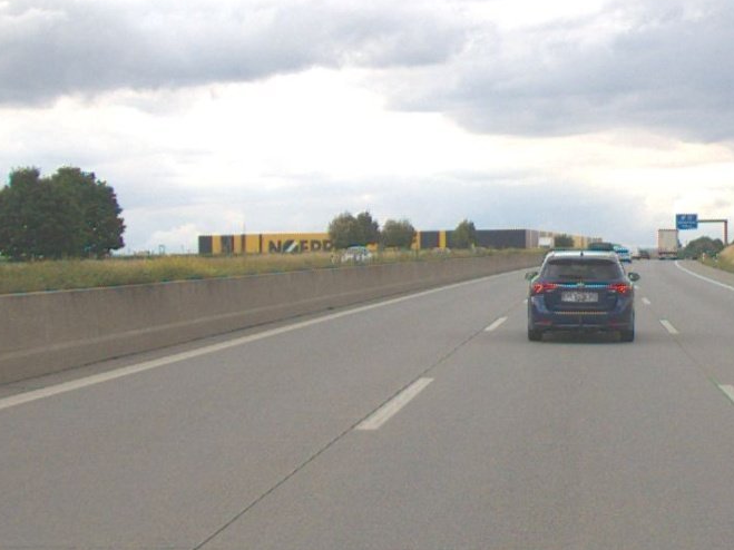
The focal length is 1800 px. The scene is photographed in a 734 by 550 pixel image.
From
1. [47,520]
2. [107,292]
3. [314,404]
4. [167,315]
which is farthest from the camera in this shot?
[167,315]

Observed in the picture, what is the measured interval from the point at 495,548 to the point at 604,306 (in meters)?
18.4

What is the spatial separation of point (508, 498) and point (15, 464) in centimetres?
374

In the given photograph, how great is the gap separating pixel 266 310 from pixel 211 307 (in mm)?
4832

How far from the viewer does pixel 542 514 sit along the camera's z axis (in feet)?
34.1

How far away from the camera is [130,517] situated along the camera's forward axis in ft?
34.0

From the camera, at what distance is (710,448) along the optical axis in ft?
45.3

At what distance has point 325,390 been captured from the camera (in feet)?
63.2

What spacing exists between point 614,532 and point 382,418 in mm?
6656

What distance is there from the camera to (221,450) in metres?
13.7

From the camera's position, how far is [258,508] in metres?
10.7

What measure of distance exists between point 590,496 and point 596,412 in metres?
5.81

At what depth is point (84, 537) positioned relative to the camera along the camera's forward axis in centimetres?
969

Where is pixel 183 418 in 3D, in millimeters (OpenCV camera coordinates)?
(-1594, 1199, 16182)

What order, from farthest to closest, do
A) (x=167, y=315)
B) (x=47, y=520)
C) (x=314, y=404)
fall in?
(x=167, y=315)
(x=314, y=404)
(x=47, y=520)

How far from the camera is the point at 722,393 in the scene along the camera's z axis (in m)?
19.1

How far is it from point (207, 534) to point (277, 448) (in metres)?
4.04

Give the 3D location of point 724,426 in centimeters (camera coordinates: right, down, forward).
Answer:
(308, 126, 1537)

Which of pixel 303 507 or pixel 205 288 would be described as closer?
pixel 303 507

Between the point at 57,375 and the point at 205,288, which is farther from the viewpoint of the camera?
the point at 205,288

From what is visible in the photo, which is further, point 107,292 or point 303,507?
point 107,292

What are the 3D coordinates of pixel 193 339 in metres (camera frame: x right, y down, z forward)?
(-2.73, 0.98, 29.30)

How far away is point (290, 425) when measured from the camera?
15.5 m
